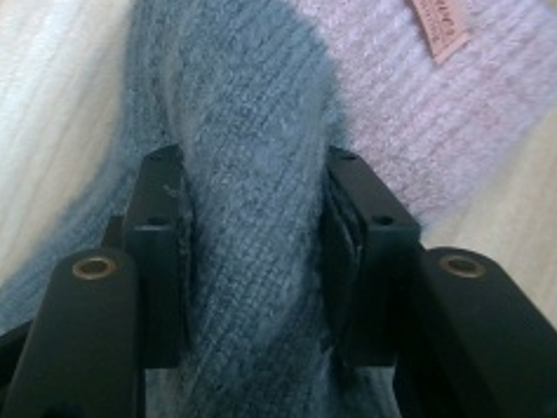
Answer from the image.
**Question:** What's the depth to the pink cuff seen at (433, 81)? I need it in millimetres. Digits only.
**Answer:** 104

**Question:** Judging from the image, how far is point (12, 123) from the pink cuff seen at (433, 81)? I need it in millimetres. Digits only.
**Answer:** 102

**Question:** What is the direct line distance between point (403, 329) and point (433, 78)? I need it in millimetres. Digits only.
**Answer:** 52

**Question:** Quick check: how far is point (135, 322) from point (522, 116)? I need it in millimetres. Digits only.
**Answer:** 90

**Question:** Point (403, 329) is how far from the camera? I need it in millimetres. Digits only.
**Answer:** 79

